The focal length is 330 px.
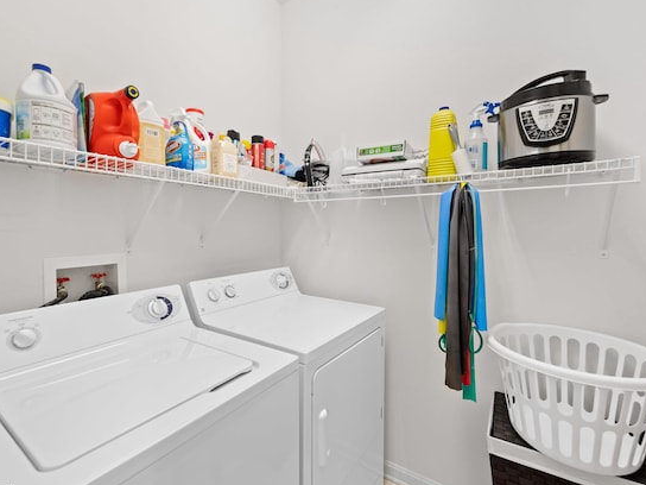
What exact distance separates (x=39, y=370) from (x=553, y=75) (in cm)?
203

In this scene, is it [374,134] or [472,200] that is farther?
[374,134]

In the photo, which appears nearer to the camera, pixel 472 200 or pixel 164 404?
pixel 164 404

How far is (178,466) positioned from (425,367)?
1.46m

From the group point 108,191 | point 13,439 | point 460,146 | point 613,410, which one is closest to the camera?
point 13,439

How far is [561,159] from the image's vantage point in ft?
4.10

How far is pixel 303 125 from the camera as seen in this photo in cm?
227

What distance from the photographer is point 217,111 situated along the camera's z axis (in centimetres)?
186

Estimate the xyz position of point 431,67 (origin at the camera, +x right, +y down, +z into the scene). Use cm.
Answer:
(59, -97, 182)

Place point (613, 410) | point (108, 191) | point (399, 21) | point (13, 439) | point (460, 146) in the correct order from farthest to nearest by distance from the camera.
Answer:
point (399, 21)
point (460, 146)
point (108, 191)
point (613, 410)
point (13, 439)

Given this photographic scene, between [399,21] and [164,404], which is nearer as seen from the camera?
[164,404]

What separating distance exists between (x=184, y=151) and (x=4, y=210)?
648 mm

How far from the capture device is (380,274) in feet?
6.56

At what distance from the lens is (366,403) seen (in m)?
1.63

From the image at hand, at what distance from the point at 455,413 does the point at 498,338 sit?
51 cm

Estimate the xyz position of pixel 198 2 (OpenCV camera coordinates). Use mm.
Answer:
(-695, -1335, 1736)

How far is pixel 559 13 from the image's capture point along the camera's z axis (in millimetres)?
1520

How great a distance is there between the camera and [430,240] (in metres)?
1.83

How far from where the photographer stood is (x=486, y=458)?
5.72 feet

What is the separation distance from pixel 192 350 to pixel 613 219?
1767mm

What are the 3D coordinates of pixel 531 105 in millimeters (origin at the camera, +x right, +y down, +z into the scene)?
(749, -500, 1231)

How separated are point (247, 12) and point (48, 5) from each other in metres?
1.22

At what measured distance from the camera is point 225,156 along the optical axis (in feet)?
4.85
